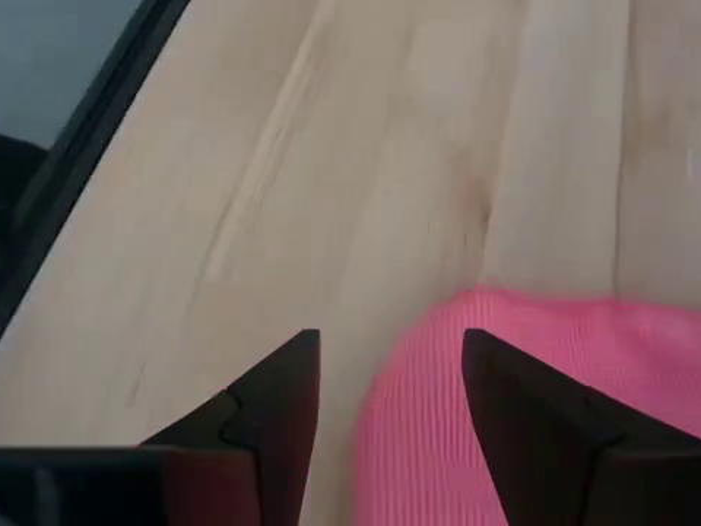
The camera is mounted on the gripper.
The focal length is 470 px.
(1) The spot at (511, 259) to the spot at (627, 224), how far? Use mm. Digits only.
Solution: 47
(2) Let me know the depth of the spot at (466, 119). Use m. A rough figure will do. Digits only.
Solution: 0.19
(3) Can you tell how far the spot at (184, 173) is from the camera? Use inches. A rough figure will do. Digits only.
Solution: 7
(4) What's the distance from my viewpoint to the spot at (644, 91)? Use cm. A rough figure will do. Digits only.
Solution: 20
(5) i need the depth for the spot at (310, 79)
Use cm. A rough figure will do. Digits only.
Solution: 20
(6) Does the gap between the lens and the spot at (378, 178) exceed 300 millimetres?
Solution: nope
